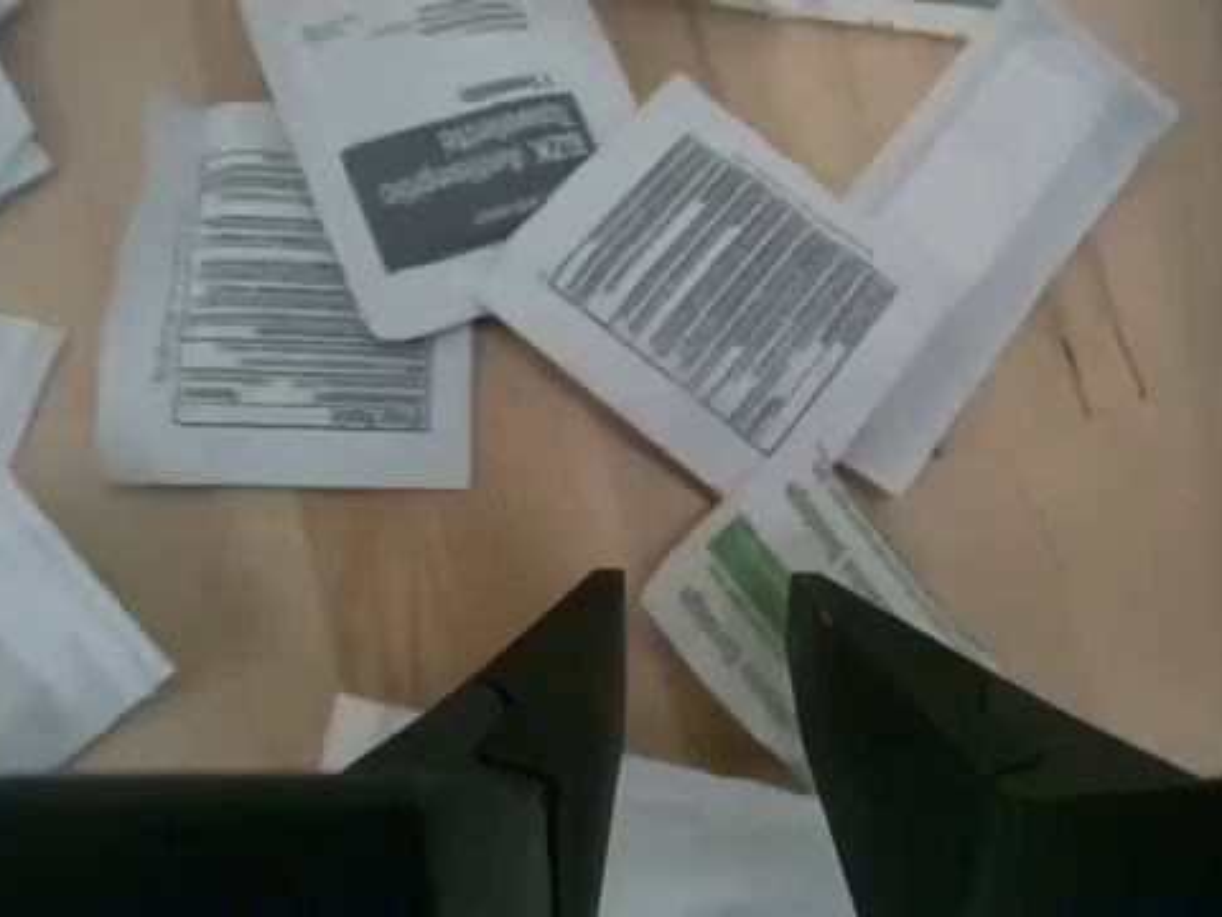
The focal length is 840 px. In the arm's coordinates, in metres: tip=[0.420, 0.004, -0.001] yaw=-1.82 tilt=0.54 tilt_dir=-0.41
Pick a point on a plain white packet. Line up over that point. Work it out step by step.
Plain white packet: at (999, 174)
Going straight down, the gripper lands at: (719, 599)
Gap right in the picture ≈ 0.045 m
Gap up in the picture ≈ 0.065 m
Picture right, in the arm's axes = (cos(yaw), sin(yaw)) = (cos(-1.82), sin(-1.82)) = (-0.247, -0.969)
Picture up, in the arm's axes = (-sin(yaw), cos(yaw)) = (0.969, -0.247)
Move = gap right * picture right + gap up * picture up = 0.045 * (-0.247, -0.969) + 0.065 * (0.969, -0.247) = (0.052, -0.060) m
Goal = tip + move = (0.420, 0.004) + (0.052, -0.060) = (0.472, -0.056) m
Length of the move = sqrt(0.052^2 + (-0.060)^2) = 0.079 m
Already lined up (within 0.02 m)? 0.079 >= 0.02, so no
